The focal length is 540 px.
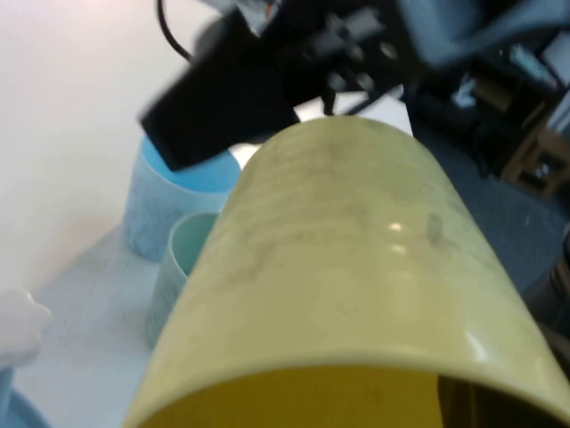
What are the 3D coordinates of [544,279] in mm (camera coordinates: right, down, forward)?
(232, 52, 479)

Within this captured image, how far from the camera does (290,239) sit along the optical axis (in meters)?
0.09

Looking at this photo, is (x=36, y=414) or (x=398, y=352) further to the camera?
(x=36, y=414)

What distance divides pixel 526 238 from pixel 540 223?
216 millimetres

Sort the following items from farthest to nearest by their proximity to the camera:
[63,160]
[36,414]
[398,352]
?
[63,160] > [36,414] > [398,352]

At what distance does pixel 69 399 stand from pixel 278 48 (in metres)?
0.24

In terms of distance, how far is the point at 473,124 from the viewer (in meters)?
2.24

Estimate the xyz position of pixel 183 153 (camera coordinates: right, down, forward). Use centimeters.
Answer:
(-3.3, -2.3, 18.5)

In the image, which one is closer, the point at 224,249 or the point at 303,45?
the point at 224,249

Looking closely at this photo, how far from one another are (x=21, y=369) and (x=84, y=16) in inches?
20.10

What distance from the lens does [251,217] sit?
108 mm

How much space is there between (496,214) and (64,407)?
2116mm

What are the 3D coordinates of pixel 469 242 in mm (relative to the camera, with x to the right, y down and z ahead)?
(37, 4, 105)

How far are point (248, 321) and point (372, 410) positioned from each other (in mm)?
74

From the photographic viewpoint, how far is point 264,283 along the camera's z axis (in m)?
0.09

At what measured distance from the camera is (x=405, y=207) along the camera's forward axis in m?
0.10

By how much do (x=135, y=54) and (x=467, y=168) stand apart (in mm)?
2006

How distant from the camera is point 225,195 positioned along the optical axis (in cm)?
39.5

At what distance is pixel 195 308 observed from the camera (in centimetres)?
9.2

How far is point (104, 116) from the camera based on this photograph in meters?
0.56

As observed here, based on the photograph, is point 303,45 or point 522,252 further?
point 522,252

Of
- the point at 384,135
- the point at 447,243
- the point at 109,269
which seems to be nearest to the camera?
the point at 447,243

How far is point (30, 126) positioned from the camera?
49.7 centimetres
